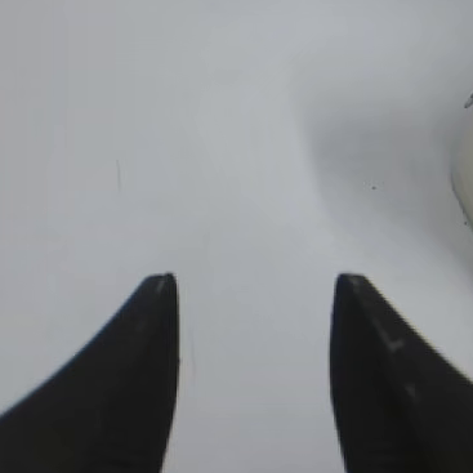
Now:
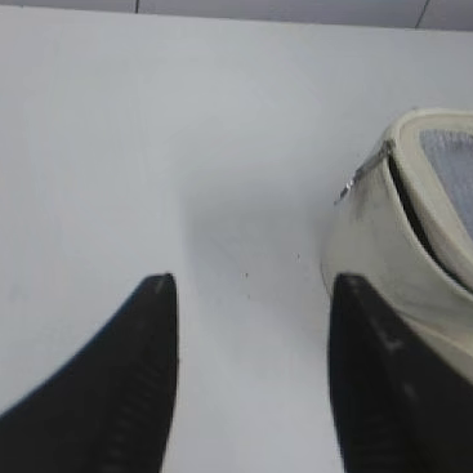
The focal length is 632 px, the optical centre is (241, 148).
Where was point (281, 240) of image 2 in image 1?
[408, 156]
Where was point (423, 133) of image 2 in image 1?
out of view
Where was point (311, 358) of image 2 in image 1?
[446, 267]
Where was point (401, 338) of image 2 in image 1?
on the gripper
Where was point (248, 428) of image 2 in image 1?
hidden
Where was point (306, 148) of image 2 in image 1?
[429, 67]
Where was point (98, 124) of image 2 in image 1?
[219, 56]
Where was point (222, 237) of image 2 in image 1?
[347, 156]
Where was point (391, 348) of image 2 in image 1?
on the gripper
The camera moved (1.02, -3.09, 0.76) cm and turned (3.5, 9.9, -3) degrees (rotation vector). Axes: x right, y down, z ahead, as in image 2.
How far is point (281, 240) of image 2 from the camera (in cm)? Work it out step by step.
In image 1: (408, 156)
Lens distortion: small
Corrected for the turn = (408, 156) rotated by (-3.5, -9.9, 3) degrees = (294, 200)
Parallax in y = 200 − 240 = -40 px
Pixels from centre = 200 − 148 = 52 px
Depth = (focal length × move down − pixels from centre × move ahead) ÷ parallax = (632 × (-3.09) − 52 × 0.76) ÷ (-40) = (-1952.88 − 39.52) ÷ (-40) = -1992.4 ÷ (-40) = 49.8 cm
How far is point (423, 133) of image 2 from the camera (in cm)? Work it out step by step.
In image 1: out of view, so can't triangulate
Depth by eye ≈ 40.4 cm
